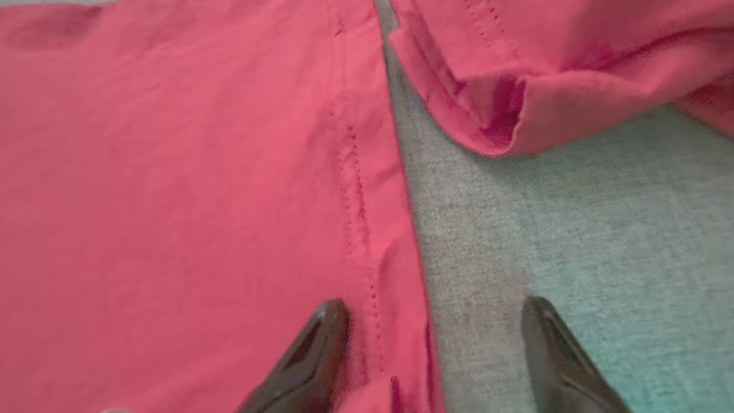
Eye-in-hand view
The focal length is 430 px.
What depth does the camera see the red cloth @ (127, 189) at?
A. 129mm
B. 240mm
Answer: A. 129mm
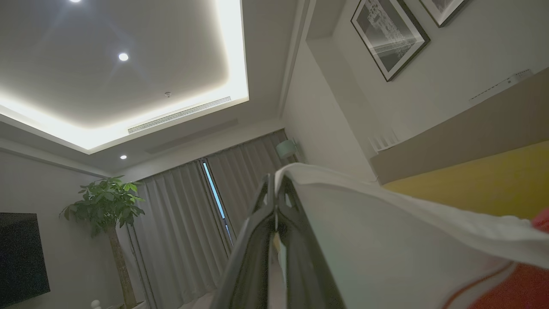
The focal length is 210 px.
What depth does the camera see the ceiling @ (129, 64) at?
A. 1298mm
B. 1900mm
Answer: B. 1900mm
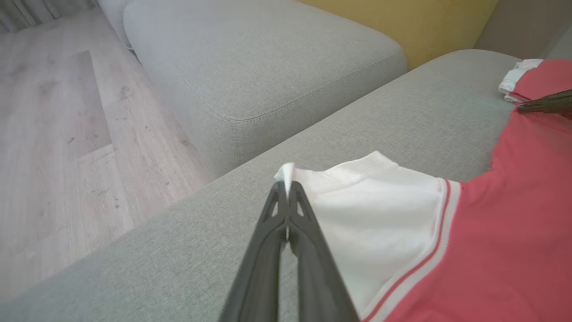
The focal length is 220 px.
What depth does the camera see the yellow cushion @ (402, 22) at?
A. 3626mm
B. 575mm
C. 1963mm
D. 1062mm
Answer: B. 575mm
